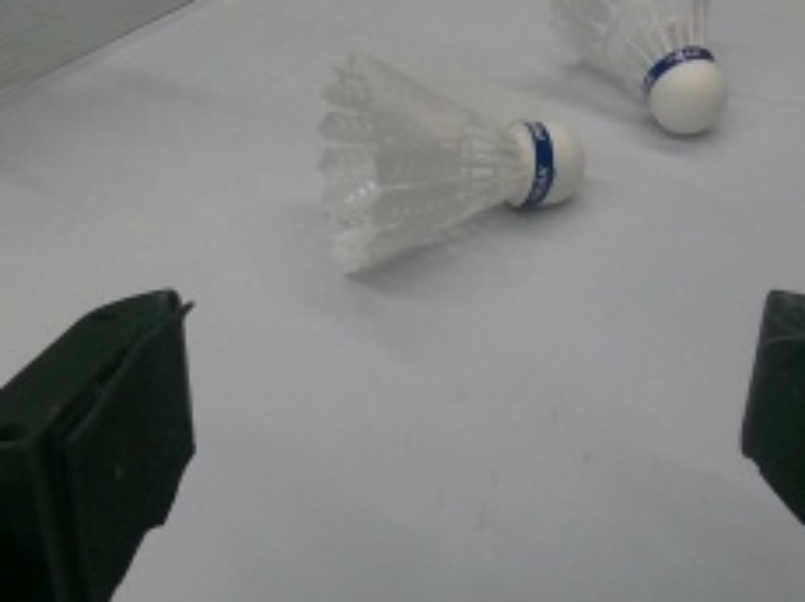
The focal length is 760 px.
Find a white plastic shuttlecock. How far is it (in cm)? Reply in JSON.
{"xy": [628, 1], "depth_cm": 26.9}
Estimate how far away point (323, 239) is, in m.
0.24
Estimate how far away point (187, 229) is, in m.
0.26
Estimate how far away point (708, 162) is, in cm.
25.5
